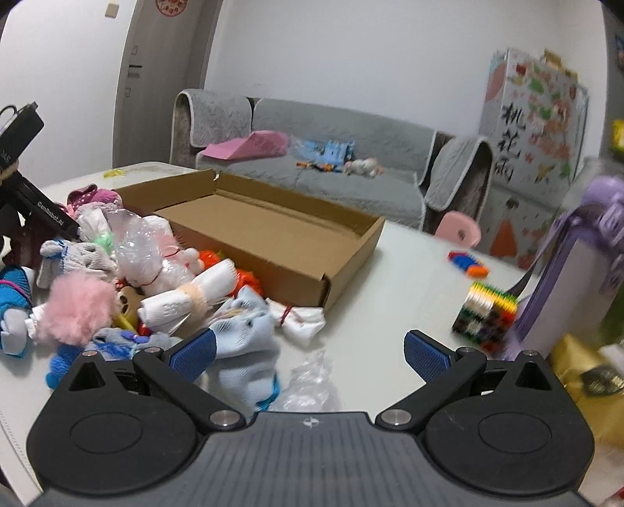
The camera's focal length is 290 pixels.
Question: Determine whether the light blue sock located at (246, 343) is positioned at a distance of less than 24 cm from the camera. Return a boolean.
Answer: true

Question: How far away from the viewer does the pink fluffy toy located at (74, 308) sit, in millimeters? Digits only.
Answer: 130

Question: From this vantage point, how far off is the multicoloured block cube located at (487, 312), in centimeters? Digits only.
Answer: 23.4

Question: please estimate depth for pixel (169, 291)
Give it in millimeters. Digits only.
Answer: 175

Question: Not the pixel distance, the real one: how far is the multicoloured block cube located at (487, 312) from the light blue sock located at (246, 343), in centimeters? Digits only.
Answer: 21.7

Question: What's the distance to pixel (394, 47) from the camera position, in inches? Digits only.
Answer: 55.2

